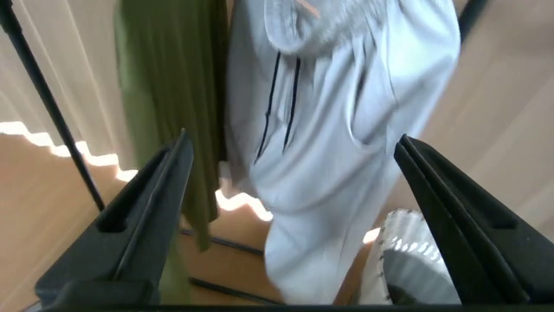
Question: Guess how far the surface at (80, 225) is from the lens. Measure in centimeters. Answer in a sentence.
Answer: The camera sees the surface at (80, 225) at a depth of 96.6 cm.

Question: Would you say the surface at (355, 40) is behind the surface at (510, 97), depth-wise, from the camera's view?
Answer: no

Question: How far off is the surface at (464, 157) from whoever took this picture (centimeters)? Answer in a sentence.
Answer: The photo places the surface at (464, 157) at a depth of 77.7 cm.

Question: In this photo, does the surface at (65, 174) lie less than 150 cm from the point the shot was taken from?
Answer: yes

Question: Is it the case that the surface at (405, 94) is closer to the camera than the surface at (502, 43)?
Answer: yes

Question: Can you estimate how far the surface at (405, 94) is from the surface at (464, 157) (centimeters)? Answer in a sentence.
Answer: The 3D distance between the surface at (464, 157) and the surface at (405, 94) comes to 63.5 cm.

